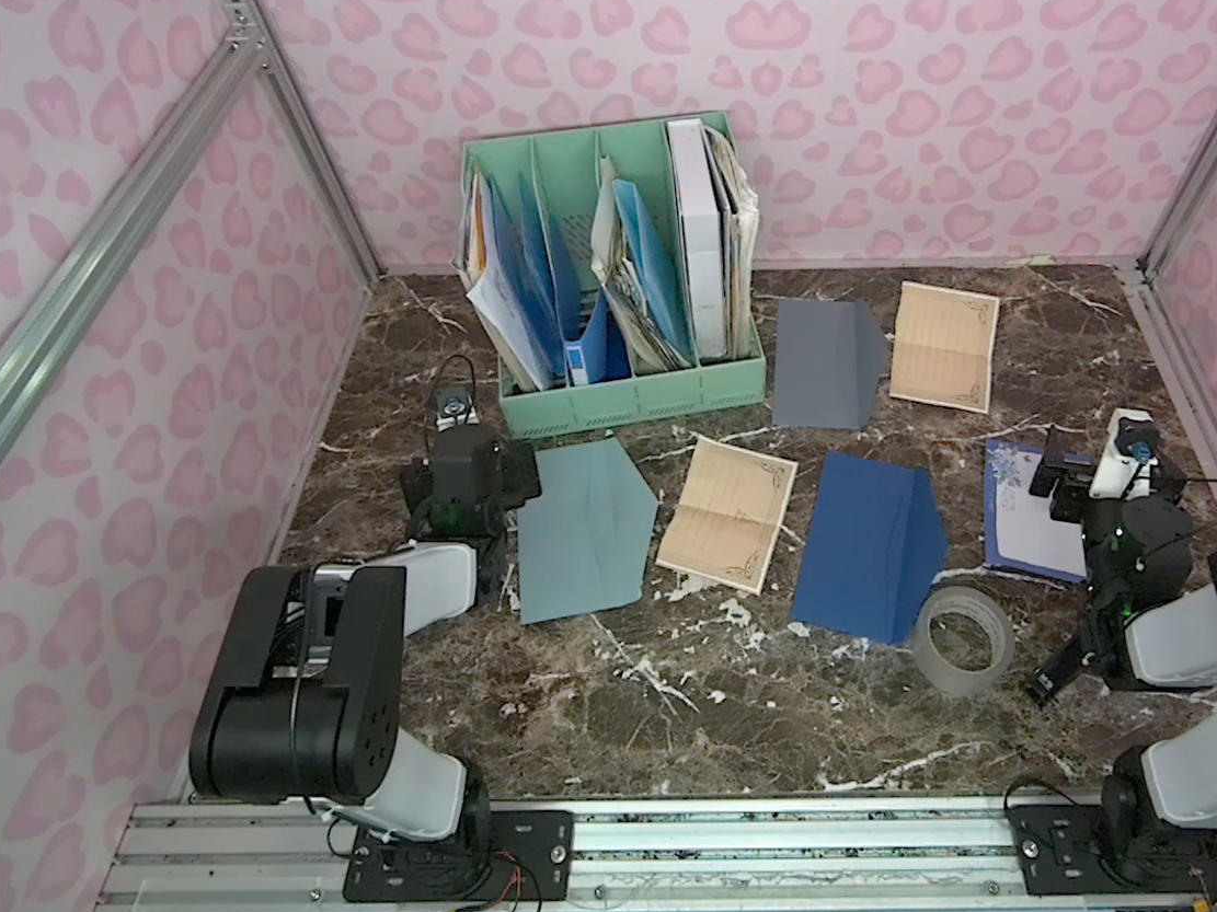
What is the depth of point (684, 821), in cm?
78.6
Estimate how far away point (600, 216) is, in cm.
94.6
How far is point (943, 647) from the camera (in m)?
0.88
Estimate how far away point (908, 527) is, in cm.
96.2
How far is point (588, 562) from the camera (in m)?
0.94
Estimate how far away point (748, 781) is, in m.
0.79
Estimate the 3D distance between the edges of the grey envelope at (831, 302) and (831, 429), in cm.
20.7
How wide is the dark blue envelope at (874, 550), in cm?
15.5
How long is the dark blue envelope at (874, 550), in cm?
21.8
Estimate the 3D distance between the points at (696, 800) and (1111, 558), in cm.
45.5
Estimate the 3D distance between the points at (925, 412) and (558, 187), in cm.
56.2
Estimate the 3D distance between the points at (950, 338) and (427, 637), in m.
0.76
